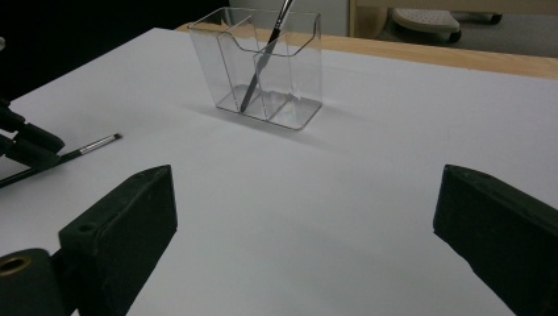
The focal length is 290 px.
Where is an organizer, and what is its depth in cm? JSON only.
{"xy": [229, 34], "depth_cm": 26.7}
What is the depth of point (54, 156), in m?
0.305
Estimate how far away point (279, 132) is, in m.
0.312
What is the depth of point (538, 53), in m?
1.391
